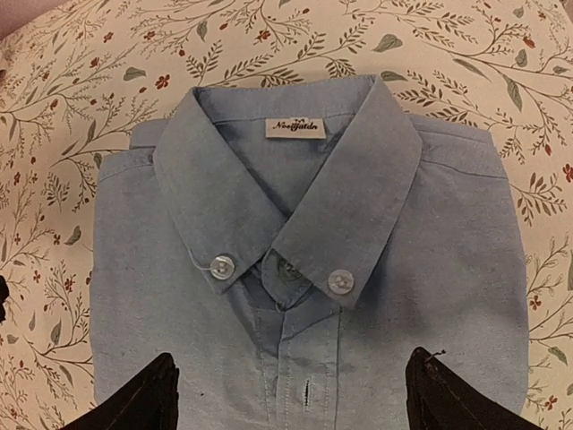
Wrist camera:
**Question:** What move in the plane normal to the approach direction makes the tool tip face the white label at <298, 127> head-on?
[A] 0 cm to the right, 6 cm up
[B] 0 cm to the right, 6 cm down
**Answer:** [A]

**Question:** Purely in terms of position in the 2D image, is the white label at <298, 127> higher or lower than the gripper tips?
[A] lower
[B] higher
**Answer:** [B]

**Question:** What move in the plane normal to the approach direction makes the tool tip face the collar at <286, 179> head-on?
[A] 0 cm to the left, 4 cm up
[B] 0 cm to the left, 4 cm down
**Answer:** [A]

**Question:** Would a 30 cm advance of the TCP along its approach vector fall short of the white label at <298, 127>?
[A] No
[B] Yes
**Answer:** [A]

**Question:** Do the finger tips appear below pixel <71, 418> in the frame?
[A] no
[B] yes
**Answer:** [A]

